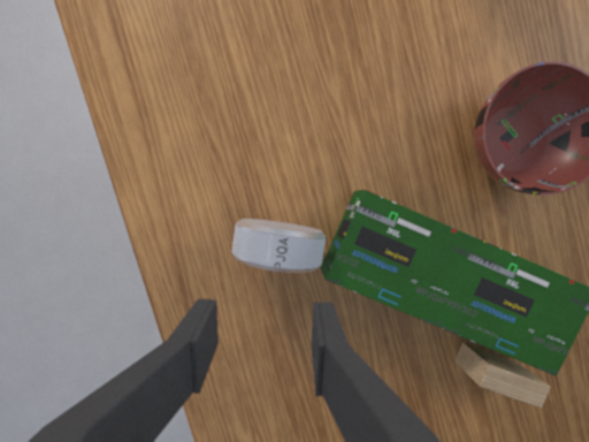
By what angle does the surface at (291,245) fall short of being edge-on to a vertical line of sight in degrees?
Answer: 75
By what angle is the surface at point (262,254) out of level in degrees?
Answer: 15
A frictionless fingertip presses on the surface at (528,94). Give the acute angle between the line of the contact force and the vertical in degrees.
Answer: 42
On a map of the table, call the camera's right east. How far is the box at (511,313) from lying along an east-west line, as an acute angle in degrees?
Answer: 23
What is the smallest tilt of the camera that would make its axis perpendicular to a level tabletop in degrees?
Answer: 4
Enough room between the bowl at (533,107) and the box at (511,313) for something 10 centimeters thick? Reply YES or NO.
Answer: NO
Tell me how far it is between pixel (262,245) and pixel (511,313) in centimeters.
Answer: 24
